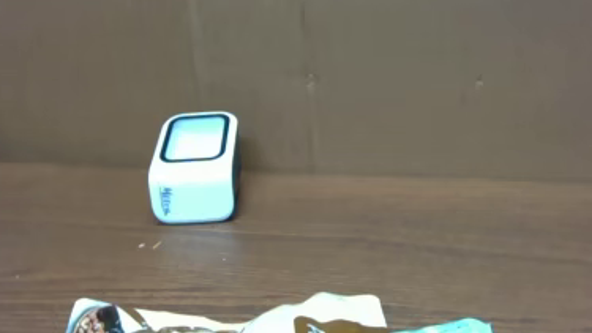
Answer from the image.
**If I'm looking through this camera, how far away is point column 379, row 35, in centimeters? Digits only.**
56.9

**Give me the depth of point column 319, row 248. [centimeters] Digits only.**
48.9

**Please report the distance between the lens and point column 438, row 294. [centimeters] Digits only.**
40.8

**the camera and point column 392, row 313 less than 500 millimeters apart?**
Yes

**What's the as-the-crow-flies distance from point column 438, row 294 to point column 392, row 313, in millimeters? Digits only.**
46

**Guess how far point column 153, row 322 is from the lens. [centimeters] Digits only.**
37.1

